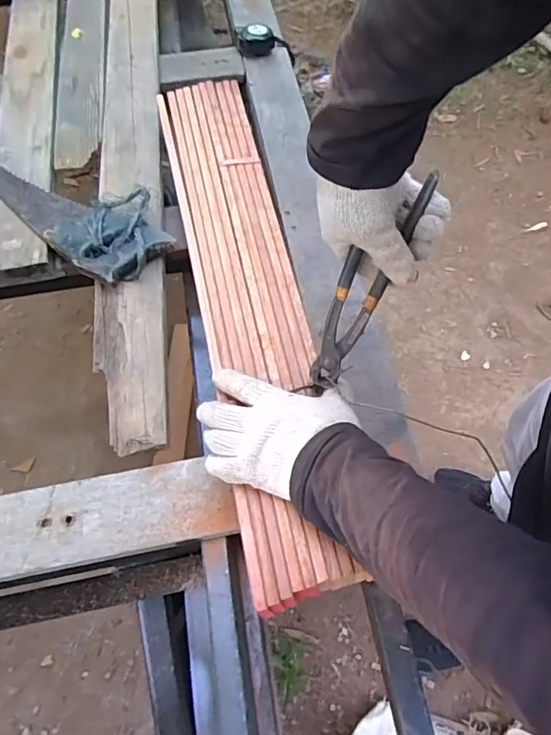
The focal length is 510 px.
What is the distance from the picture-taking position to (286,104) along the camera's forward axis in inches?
37.14

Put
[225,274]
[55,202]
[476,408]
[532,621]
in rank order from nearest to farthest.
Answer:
[532,621]
[225,274]
[55,202]
[476,408]

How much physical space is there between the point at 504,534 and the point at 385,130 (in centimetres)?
28.8

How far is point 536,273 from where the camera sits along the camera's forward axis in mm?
1619

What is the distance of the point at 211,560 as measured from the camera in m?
0.55

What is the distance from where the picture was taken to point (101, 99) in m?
0.94

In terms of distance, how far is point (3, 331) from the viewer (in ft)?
5.69

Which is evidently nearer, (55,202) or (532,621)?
(532,621)

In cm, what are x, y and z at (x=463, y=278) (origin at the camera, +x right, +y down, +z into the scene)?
(61.0, -28.8, 162.6)

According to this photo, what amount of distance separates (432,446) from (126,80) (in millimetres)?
1069

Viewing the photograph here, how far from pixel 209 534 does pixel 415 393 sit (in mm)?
1012

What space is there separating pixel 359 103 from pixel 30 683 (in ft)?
4.43

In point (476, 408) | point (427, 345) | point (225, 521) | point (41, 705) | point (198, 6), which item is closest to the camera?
point (225, 521)

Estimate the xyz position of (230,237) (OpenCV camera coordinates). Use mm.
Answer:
(-56, -166, 668)

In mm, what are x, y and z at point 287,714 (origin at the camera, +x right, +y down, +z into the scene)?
(27, 719, 1039)

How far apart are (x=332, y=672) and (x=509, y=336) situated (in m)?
1.04

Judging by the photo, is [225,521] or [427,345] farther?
[427,345]

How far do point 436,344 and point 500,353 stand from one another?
18.7cm

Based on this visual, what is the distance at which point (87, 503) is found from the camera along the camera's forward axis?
1.870ft

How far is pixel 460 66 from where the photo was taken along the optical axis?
31.8 cm

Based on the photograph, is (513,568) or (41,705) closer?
(513,568)

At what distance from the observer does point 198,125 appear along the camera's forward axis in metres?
0.79

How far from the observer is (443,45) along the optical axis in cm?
30.6
